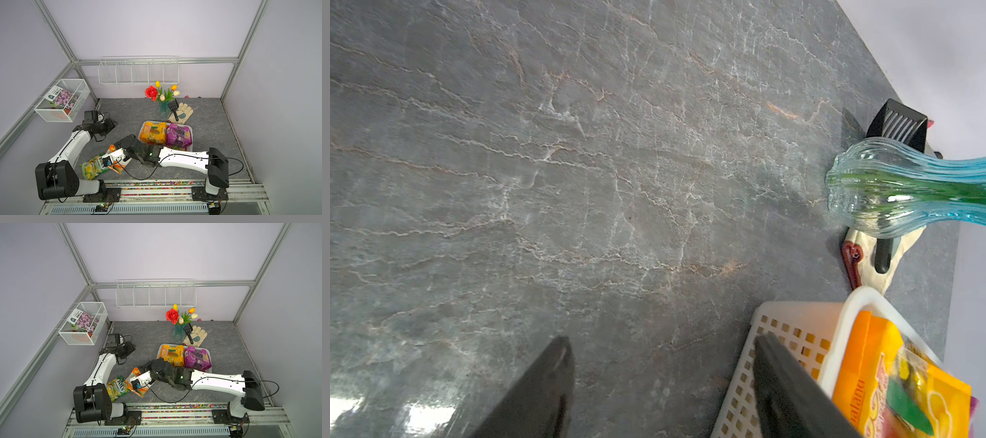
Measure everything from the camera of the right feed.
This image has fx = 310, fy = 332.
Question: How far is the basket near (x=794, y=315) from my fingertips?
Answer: Roughly 217 millimeters.

